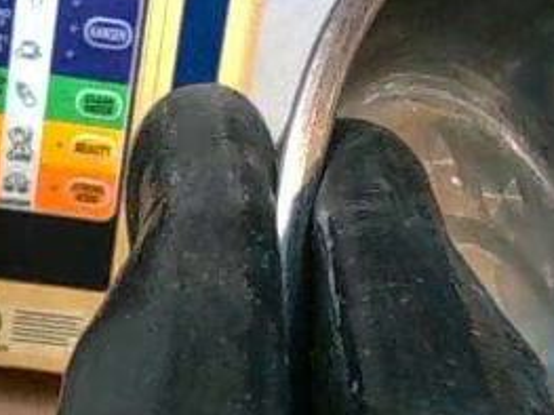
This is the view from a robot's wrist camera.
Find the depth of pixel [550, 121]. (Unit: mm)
190 mm.
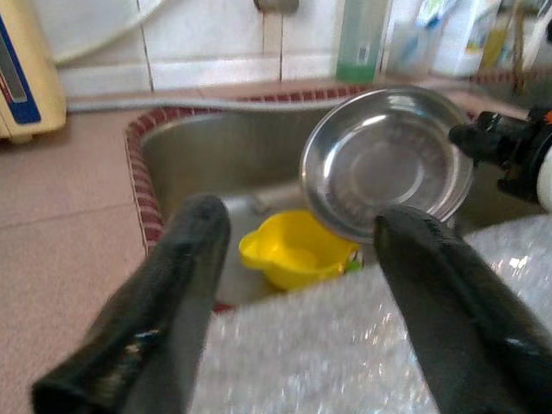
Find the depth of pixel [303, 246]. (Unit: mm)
399 mm.
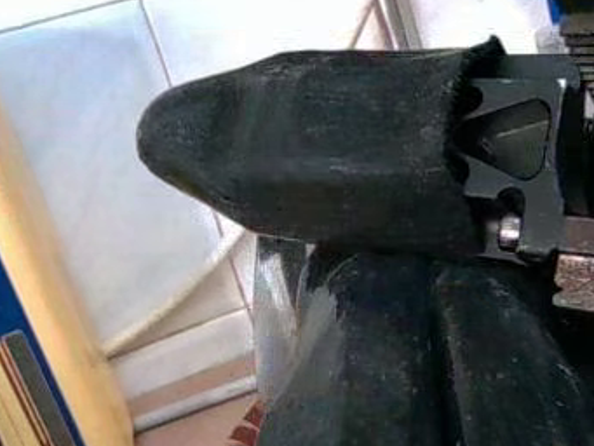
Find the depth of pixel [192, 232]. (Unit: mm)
511 mm.
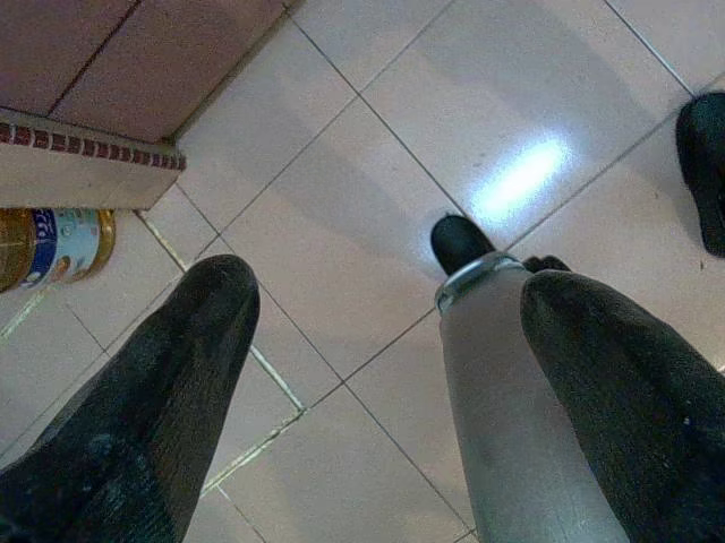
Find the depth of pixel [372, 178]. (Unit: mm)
625 mm.
